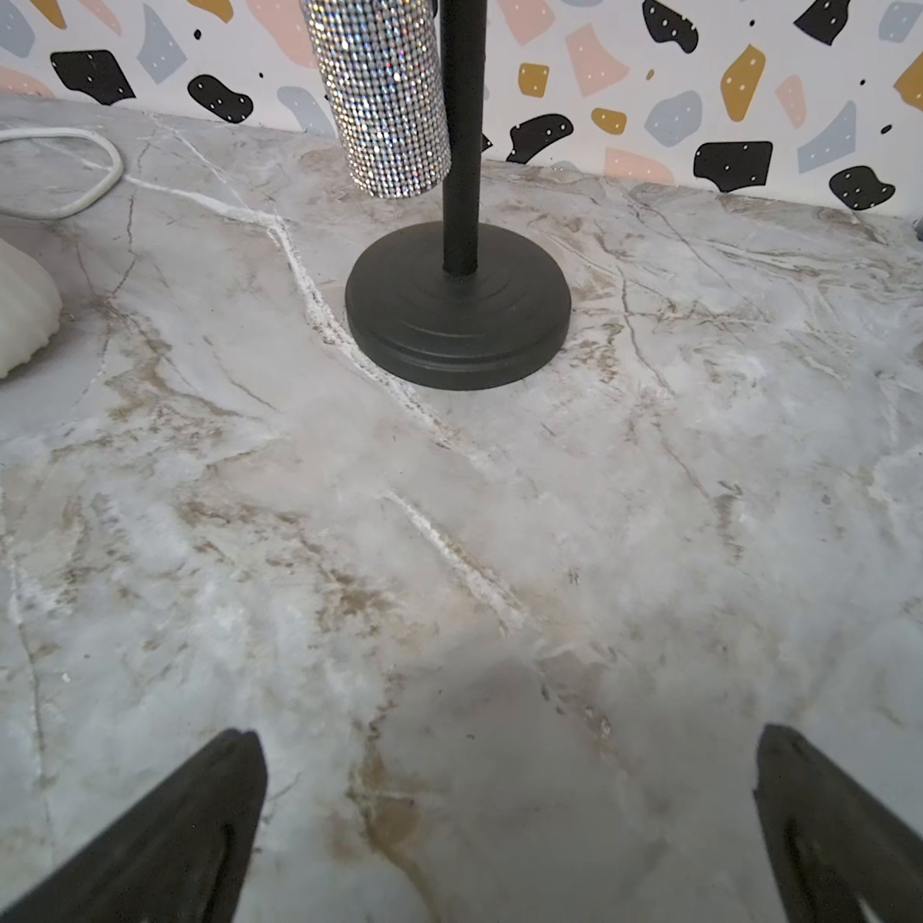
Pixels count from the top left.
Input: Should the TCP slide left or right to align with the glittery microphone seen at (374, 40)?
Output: The answer is left.
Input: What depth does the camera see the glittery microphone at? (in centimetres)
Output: It's roughly 15.1 centimetres from the lens.
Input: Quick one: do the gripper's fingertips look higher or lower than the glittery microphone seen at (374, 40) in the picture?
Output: The gripper's fingertips are lower in the picture.
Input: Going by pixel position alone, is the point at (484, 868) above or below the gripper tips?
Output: In the image, the point at (484, 868) is below the gripper tips.
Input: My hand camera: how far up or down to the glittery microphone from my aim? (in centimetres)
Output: Nudge it 12.2 centimetres up.
